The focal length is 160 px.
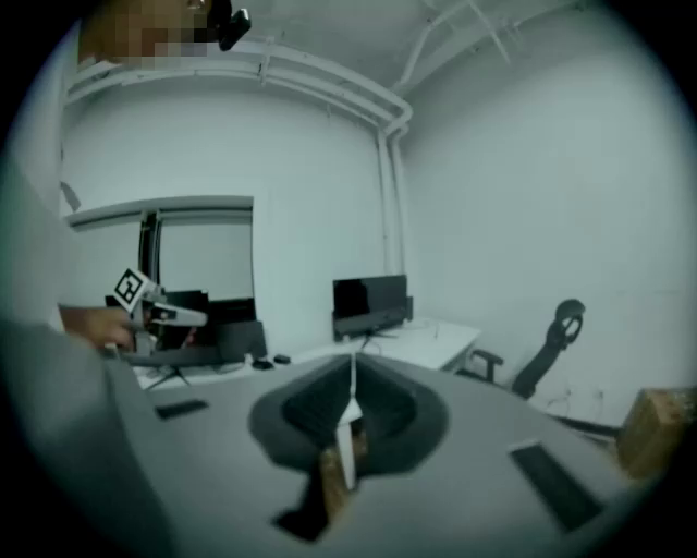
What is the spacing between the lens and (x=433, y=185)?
1.406 metres

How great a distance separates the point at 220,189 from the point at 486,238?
191.6 cm

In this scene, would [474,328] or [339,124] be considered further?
[339,124]

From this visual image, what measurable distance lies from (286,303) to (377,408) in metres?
1.064

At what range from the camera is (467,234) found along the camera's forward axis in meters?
1.196

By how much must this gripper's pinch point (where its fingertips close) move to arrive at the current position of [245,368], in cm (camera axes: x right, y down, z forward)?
(-58.8, 46.3, 63.8)

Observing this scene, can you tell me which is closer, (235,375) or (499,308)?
(235,375)

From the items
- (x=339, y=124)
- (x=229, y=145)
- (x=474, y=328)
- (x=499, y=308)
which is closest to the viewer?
(x=229, y=145)

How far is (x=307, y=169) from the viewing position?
44.18 inches

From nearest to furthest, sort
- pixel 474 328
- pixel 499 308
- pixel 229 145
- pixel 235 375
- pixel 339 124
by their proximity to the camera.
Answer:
pixel 235 375
pixel 229 145
pixel 499 308
pixel 474 328
pixel 339 124

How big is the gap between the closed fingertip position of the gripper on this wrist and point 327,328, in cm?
114.5

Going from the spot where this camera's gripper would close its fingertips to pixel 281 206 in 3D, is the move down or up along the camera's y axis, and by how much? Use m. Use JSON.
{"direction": "up", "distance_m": 0.528}

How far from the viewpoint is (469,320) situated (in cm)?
120.8

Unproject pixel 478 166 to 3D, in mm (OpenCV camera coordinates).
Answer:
(1046, -914, 1018)

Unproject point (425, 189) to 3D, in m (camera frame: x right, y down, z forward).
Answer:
(0.737, -0.886, 1.489)

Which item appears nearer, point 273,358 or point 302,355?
point 273,358

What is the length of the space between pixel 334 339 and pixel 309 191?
1.094m

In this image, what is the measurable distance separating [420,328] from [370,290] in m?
0.614

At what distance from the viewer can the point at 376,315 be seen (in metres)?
1.124

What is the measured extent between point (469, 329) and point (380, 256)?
98.9 centimetres

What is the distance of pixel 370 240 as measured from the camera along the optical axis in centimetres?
142.1

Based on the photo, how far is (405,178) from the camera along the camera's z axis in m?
1.679

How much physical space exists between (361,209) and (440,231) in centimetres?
76.4

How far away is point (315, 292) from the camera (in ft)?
3.767

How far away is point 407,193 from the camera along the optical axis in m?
1.678

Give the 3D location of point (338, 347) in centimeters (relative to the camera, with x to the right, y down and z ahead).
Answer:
(-10.1, 48.4, 106.1)

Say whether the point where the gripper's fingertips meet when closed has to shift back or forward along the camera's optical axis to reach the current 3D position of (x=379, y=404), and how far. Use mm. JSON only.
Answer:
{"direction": "back", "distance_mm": 26}
